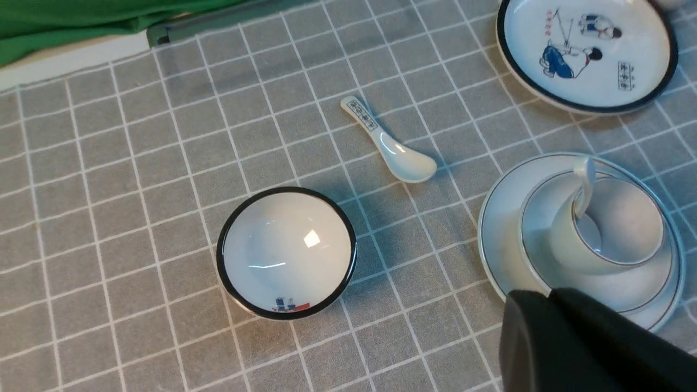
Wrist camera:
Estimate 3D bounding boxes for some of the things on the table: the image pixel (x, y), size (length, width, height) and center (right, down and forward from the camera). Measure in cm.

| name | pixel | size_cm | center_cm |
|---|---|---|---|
| white bowl | [286, 253] | [10.8, 10.7, 5.2] | [-5.0, 5.4, 42.0] |
| white ceramic spoon | [408, 165] | [12.1, 3.2, 1.9] | [3.3, -5.4, 48.6] |

